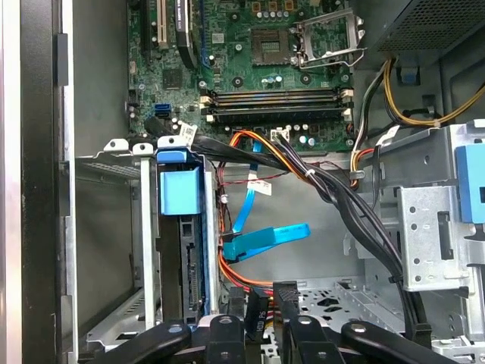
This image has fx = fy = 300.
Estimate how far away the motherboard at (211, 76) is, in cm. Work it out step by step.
Physical span ~ 24.3 cm
Edge pixels: (129, 76), (351, 76)
Apparent span = 351 - 129 = 222 px
Depth = focal length * physical span / apparent span = 300 * 24.3 / 222 = 32.8 cm
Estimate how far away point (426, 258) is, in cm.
17.5
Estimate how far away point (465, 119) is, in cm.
28.7
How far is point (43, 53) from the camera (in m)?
0.17
